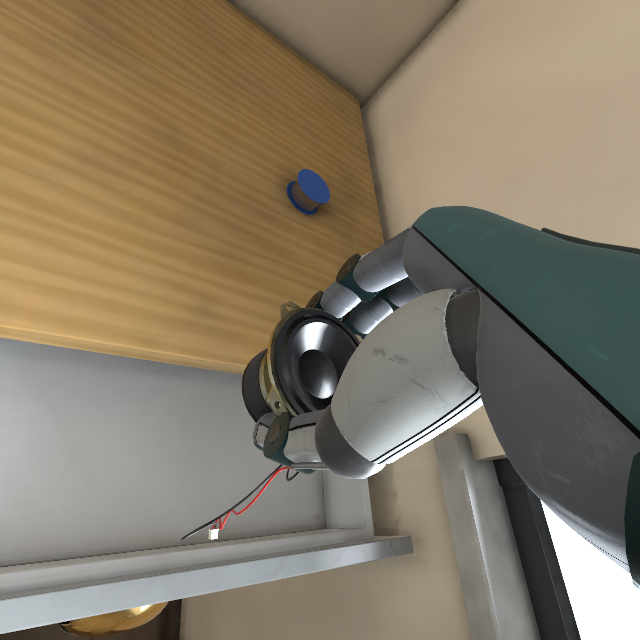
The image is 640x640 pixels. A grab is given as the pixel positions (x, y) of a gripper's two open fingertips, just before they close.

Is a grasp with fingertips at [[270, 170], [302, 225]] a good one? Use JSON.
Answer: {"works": false, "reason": "slips"}

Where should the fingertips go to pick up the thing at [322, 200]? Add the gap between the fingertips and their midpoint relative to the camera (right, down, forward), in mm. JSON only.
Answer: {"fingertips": [[285, 174], [324, 215]], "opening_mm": 74, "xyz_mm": [-20, -171, 536]}

